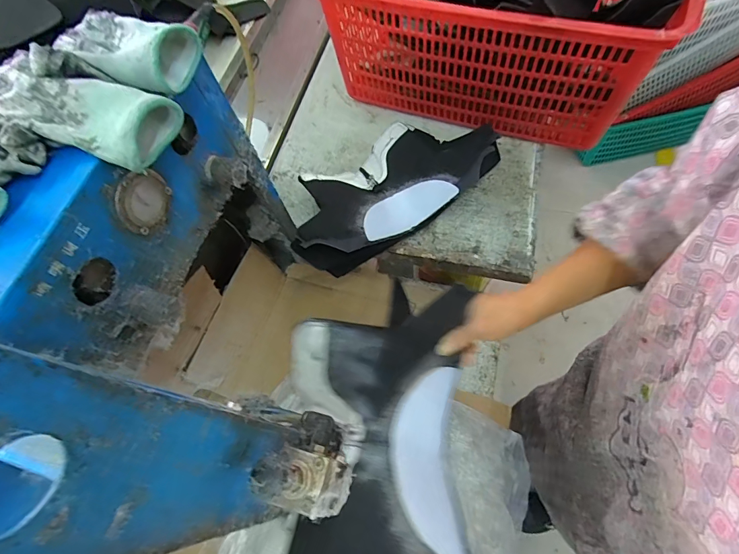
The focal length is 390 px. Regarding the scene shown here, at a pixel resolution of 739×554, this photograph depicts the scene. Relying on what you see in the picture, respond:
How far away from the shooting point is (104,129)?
1.005ft

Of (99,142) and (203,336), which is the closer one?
(99,142)

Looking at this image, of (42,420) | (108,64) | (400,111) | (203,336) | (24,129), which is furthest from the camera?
(400,111)

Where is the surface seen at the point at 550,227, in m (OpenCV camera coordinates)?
(0.641, -0.175, 1.392)

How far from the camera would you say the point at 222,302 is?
620 millimetres

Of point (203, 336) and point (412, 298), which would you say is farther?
point (412, 298)

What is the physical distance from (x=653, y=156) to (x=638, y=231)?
4.994 feet

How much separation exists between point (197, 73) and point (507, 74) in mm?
468

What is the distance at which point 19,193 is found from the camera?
0.301 m

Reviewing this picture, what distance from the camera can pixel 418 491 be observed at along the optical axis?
396mm

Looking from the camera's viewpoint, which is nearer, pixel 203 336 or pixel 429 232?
pixel 203 336

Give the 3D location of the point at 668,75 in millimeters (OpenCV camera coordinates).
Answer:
(901, -607, 1186)

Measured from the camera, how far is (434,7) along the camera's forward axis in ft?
1.851

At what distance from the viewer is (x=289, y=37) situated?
3.289ft

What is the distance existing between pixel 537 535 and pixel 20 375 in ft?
4.287

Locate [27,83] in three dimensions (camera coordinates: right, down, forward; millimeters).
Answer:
(-269, -152, 310)

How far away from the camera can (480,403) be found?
622 mm

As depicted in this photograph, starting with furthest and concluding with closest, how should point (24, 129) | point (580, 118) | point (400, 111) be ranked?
point (400, 111) > point (580, 118) > point (24, 129)

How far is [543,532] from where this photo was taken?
106.6cm

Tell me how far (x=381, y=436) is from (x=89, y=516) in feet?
1.074

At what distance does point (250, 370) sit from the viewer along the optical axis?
677mm

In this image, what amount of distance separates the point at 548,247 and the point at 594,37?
3.228 ft

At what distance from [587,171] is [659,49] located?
1161mm
